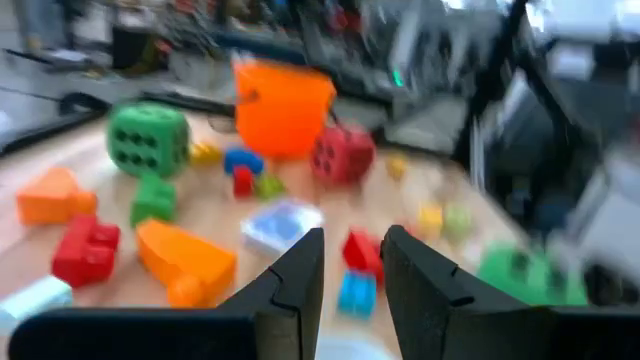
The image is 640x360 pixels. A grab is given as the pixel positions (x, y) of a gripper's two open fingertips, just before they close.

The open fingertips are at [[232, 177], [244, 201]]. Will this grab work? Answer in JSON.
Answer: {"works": true}

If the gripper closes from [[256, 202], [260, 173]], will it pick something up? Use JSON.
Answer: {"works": false, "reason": "blocked"}

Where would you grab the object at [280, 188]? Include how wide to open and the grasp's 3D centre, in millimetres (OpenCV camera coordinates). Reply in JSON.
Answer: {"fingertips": [[225, 183], [290, 190]], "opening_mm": 90, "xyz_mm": [-90, 5, 457]}

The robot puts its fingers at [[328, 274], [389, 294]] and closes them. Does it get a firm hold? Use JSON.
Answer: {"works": true}

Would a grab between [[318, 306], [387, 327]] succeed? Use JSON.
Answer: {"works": false, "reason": "slips"}

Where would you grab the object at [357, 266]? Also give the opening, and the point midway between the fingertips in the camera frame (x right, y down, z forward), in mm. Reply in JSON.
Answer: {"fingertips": [[341, 272], [384, 282]], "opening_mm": 45, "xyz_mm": [41, 96, 329]}

